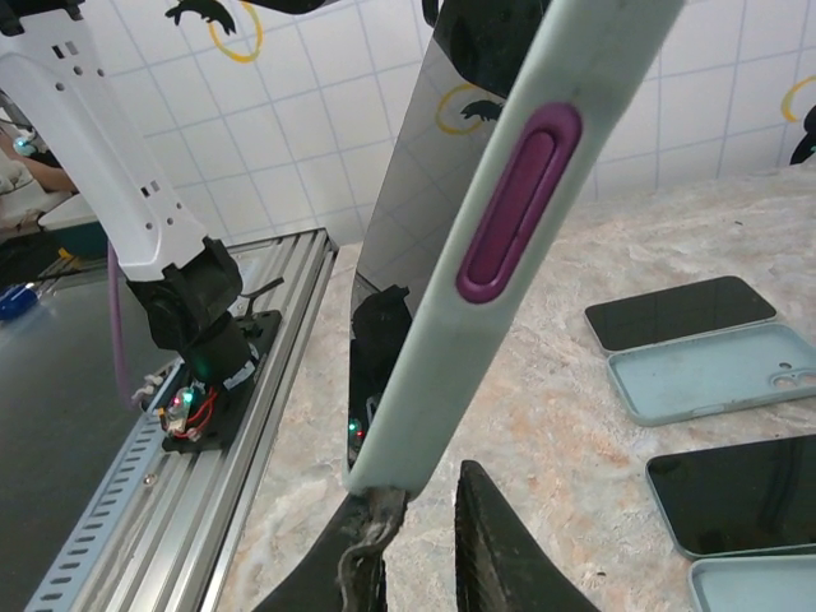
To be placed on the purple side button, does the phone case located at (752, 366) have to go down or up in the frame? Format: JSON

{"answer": "up"}

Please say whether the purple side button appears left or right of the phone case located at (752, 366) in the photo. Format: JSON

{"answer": "left"}

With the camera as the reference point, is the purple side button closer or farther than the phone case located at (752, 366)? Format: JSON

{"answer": "closer"}

